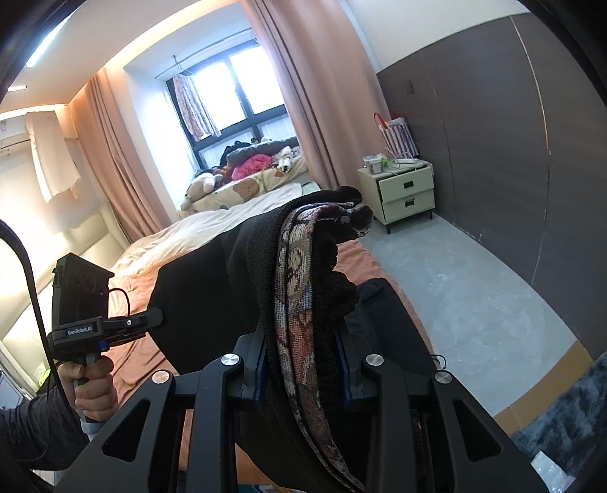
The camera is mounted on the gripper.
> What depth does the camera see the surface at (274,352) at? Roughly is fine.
86 millimetres
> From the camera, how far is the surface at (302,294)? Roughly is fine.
83 millimetres
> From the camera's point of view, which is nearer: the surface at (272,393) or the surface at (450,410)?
the surface at (450,410)
